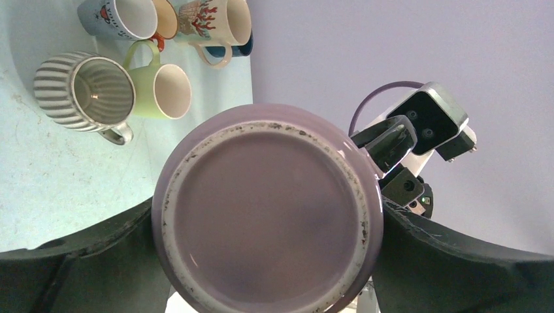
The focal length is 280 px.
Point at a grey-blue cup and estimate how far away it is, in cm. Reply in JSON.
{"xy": [120, 19], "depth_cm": 34.8}
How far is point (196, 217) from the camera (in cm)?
9.7
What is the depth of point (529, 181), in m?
0.702
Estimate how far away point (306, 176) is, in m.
0.095
